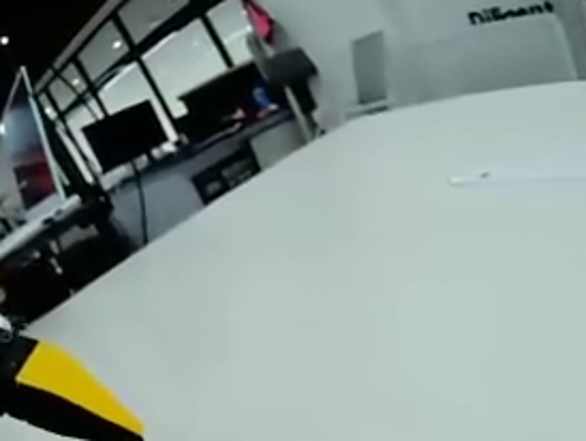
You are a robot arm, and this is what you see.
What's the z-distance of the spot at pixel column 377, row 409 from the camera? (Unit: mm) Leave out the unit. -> 193
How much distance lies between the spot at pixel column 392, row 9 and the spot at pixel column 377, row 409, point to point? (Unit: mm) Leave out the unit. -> 2222
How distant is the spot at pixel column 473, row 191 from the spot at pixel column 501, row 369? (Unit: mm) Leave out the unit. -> 249
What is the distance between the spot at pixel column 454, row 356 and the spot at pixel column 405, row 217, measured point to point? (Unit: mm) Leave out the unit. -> 208
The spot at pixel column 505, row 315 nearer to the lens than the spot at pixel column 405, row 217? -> yes
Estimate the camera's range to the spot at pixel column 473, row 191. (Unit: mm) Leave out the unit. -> 409
